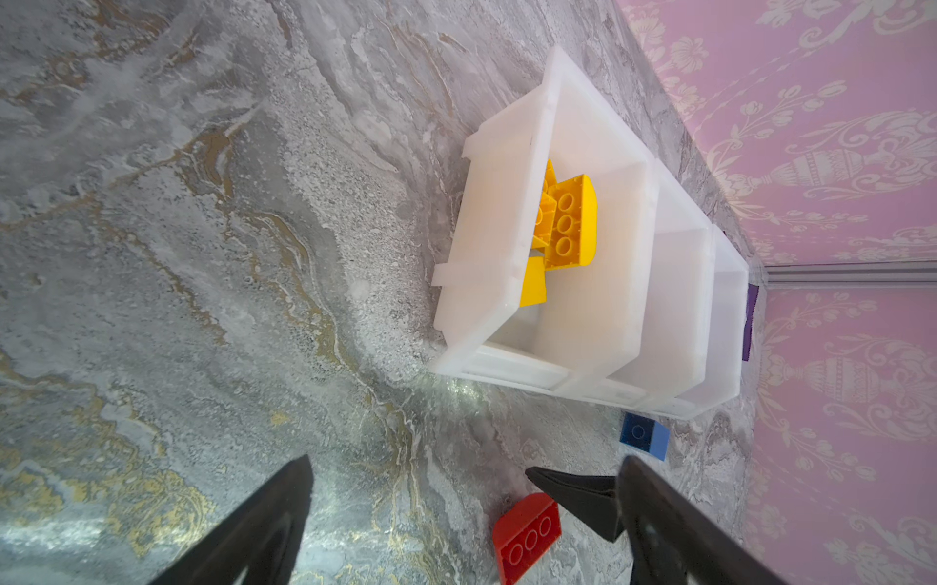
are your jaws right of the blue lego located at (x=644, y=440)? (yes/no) No
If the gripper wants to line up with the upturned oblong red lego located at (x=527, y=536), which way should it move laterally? Right
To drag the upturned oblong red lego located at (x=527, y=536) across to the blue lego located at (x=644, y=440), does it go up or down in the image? Up
